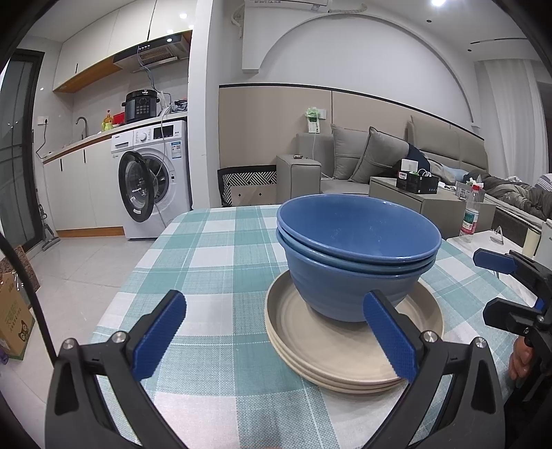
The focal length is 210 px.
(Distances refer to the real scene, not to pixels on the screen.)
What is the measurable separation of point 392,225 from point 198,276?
0.290 m

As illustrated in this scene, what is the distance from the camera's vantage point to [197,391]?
0.462 feet

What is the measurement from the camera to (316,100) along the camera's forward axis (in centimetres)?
167.5

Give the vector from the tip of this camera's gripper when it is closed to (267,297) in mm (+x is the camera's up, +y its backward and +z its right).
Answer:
(-34, -78, -7)

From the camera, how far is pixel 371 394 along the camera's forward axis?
0.132 metres

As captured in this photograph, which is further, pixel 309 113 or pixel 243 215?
pixel 309 113

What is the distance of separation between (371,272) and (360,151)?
1692mm

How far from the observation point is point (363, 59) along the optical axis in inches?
60.02

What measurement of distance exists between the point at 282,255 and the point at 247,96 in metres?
1.773

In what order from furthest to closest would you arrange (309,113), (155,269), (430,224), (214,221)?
(309,113) → (214,221) → (155,269) → (430,224)

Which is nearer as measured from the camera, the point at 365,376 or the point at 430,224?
the point at 365,376

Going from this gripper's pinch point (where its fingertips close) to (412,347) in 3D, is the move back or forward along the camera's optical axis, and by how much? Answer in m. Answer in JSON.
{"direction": "back", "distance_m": 0.070}

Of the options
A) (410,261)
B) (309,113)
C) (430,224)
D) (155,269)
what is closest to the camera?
(410,261)

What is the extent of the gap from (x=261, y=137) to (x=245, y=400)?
191.1 cm

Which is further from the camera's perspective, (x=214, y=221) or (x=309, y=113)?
(x=309, y=113)

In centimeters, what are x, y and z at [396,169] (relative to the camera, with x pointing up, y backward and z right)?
(45.8, -138.7, 93.2)

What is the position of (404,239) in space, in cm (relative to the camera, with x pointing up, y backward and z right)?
(-1.1, -22.1, 15.6)

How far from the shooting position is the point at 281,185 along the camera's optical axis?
5.132 feet

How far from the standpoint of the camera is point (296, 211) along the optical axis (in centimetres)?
24.3

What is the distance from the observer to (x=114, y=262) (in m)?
1.138

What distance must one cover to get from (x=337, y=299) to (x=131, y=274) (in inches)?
13.10

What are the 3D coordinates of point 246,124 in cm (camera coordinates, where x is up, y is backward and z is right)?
(93.7, -172.4, -25.2)

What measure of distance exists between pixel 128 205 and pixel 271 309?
148.2cm

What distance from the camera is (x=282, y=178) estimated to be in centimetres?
149.4

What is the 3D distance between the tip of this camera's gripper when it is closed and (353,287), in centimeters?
6.1

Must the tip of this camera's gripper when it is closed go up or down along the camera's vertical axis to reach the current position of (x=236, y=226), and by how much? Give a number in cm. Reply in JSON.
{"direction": "up", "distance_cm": 4.2}

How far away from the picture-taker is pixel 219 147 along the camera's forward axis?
5.854 feet
